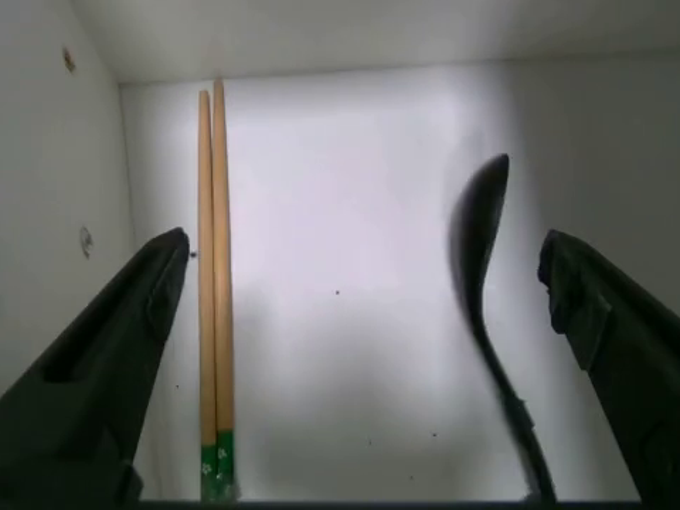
Q: I'd like the distance from the camera to the black spoon seen at (482, 269).
A: 21.0 centimetres.
Q: Compute the depth of the surface at (658, 418) in camera coordinates.
A: 7.8 centimetres.
Q: At what distance from the camera does the surface at (135, 172) appear?
A: 21.4 centimetres.
Q: Now find how far the surface at (293, 418) is from the black spoon seen at (482, 269).
A: 10.9 centimetres.
Q: I need to know if the surface at (492, 43) is closer than 12 centimetres to the camera.
A: No.
